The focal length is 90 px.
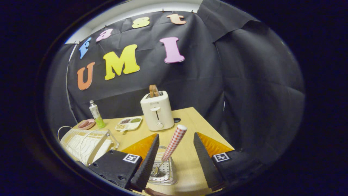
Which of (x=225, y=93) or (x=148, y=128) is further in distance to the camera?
(x=225, y=93)

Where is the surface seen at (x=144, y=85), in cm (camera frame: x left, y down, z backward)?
(24.6, -13.4, -63.4)

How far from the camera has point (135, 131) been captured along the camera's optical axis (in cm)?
37.5

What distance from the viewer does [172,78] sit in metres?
0.655

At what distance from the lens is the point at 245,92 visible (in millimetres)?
443

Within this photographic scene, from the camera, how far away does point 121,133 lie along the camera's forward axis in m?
0.349

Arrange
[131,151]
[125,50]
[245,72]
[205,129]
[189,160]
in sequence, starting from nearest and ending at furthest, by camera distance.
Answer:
[131,151] < [189,160] < [205,129] < [245,72] < [125,50]

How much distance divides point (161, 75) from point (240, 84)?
58.4 cm

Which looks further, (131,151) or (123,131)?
(123,131)

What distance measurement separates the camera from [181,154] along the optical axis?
0.702 feet

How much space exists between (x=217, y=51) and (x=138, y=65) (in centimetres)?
70.8

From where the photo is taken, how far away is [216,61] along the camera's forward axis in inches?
24.94

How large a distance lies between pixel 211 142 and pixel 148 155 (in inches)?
3.34

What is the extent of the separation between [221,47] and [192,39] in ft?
0.862

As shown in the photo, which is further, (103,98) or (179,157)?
(103,98)

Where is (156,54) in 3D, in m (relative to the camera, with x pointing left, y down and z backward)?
(0.156, -0.417, -0.591)

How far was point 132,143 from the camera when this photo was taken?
0.924ft

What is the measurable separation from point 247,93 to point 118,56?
1039 mm

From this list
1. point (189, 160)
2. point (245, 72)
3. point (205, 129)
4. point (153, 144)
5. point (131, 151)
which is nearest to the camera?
point (131, 151)

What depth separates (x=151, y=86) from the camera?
41.4cm

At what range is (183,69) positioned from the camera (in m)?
0.646

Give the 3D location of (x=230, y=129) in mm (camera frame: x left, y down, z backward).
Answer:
(-495, 306, -646)

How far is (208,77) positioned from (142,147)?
0.719 m
